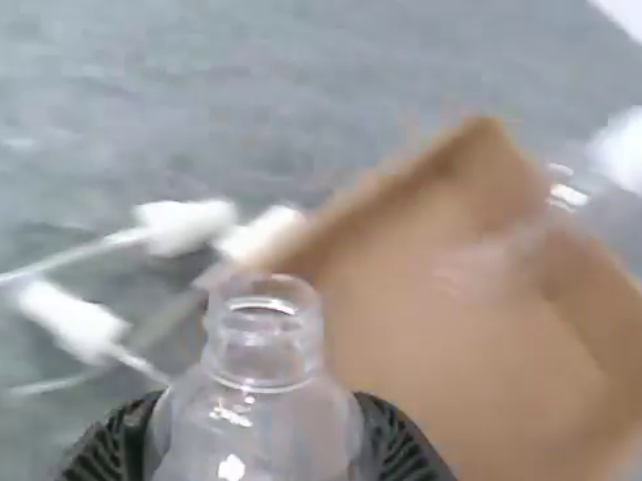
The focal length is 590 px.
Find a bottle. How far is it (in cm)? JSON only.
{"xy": [233, 472], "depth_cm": 11.2}
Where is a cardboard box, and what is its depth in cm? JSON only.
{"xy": [541, 384], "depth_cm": 31.1}
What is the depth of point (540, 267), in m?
0.312
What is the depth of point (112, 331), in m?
0.252
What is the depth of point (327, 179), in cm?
32.6
